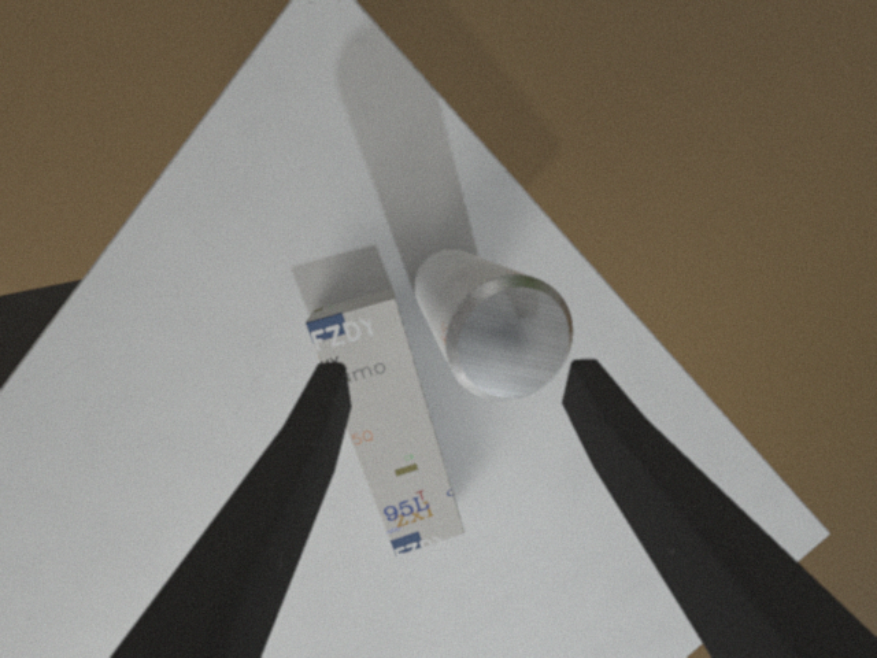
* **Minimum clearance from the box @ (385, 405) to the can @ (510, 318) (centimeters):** 1.4 centimetres
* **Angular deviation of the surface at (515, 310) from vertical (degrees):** 90 deg
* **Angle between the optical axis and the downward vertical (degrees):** 19 deg
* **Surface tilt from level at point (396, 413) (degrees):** 0 deg
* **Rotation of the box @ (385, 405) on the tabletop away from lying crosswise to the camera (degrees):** 76 deg
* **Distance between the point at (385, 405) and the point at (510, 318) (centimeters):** 14.0 centimetres
